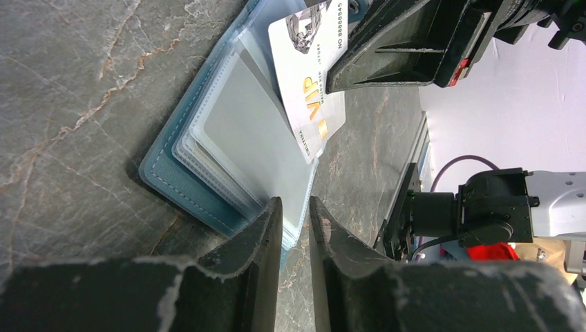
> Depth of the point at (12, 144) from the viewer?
approximately 3.1 inches
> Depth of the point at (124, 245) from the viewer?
approximately 4.0 inches
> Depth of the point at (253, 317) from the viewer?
approximately 2.4 inches
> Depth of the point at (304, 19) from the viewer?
approximately 5.9 inches
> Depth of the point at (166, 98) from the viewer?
approximately 4.6 inches
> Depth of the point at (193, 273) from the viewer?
approximately 1.4 inches
